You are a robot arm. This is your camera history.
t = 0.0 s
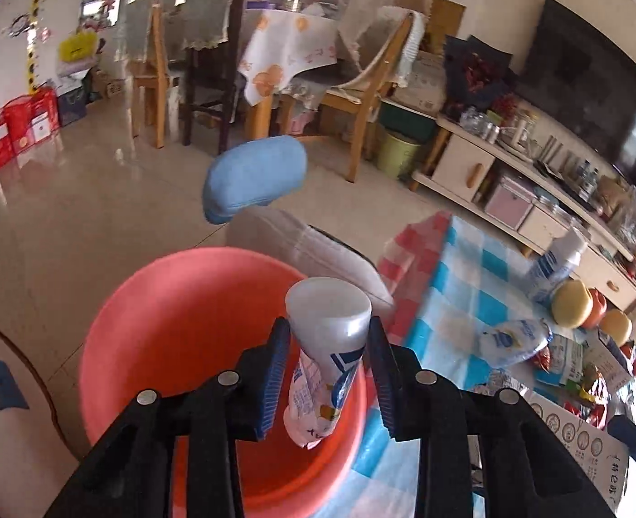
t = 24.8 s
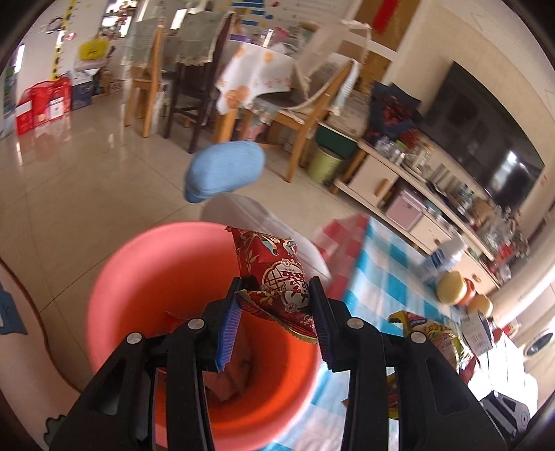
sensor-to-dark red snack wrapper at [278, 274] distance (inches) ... 4.2
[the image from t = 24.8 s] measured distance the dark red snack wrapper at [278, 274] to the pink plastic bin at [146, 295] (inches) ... 7.2
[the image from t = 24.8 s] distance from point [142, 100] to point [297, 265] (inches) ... 75.4
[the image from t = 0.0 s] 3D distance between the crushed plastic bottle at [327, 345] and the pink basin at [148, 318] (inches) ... 7.5
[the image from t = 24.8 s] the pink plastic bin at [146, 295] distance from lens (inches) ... 7.8
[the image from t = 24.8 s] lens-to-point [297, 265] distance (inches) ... 4.6
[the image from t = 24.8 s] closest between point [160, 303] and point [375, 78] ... point [160, 303]
